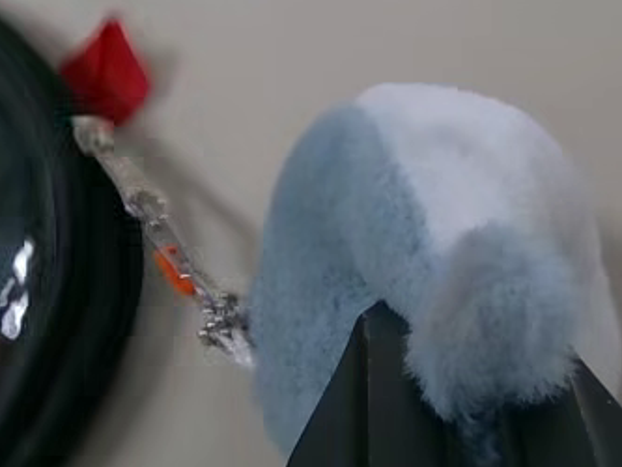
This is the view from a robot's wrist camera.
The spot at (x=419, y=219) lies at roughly 8.3 centimetres from the camera.
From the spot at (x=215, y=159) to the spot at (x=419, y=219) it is 10.1 centimetres.
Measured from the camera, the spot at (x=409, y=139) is 9.7 centimetres away.
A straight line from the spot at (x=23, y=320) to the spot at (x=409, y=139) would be 9.3 centimetres long.
